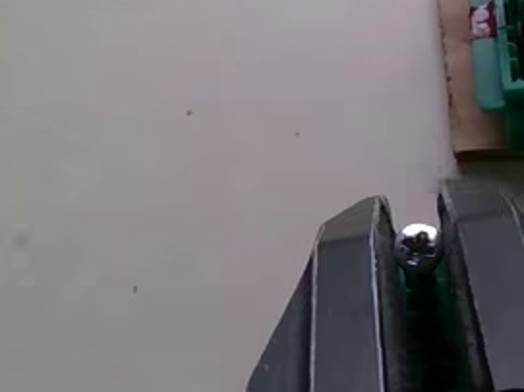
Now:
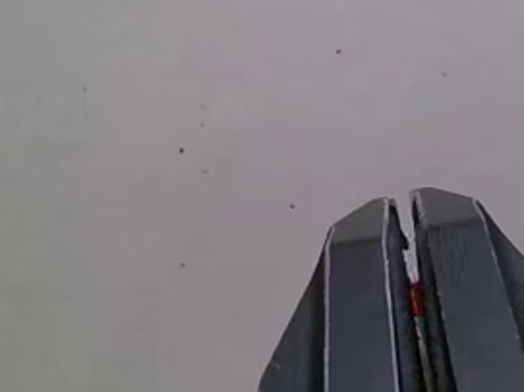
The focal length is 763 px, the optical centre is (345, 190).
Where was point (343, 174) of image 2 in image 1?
[184, 266]
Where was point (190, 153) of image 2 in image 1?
[23, 250]
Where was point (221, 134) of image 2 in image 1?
[56, 227]
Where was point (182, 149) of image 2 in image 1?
[15, 246]
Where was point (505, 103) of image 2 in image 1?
[355, 177]
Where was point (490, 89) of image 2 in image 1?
[339, 163]
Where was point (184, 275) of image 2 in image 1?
[11, 389]
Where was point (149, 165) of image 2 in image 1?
out of view
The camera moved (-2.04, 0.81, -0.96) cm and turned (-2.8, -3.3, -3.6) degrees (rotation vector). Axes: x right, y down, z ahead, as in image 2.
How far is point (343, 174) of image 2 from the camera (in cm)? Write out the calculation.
In image 1: (184, 266)
Lens distortion: small
Corrected for the turn = (184, 266) rotated by (2.8, 3.3, 3.6) degrees = (227, 219)
Shift in x = 227 − 343 = -116 px
Pixels from centre = 227 − 345 = -118 px
Depth = (focal length × move right − pixels from centre × move ahead) ÷ shift = (763 × (-2.04) − (-118) × (-0.96)) ÷ (-116) = (-1556.52 − 113.28) ÷ (-116) = -1669.8 ÷ (-116) = 14.4 cm
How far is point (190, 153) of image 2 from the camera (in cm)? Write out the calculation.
In image 1: (23, 250)
Lens distortion: small
Corrected for the turn = (23, 250) rotated by (2.8, 3.3, 3.6) degrees = (72, 193)
Shift in x = 72 − 190 = -118 px
Pixels from centre = 72 − 345 = -273 px
Depth = (focal length × move right − pixels from centre × move ahead) ÷ shift = (763 × (-2.04) − (-273) × (-0.96)) ÷ (-118) = (-1556.52 − 262.08) ÷ (-118) = -1818.6 ÷ (-118) = 15.4 cm
